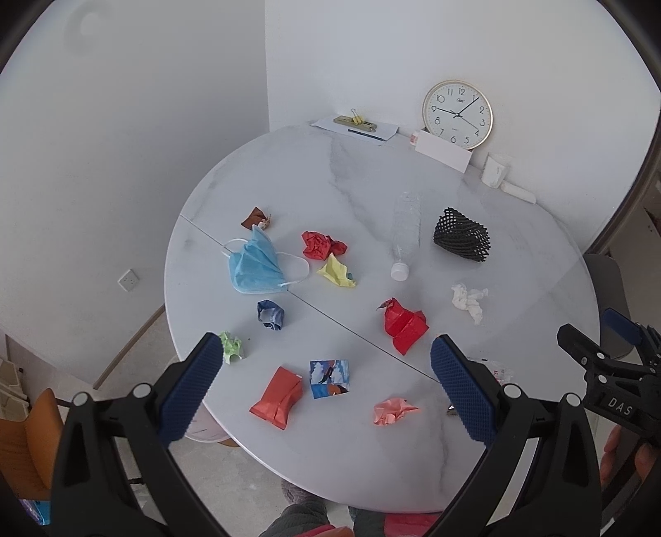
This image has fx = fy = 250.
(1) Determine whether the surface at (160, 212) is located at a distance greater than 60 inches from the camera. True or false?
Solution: false
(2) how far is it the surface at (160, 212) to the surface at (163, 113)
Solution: 17 inches
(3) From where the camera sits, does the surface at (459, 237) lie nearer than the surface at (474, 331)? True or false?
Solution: false
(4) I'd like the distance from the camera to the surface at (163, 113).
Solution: 27 inches
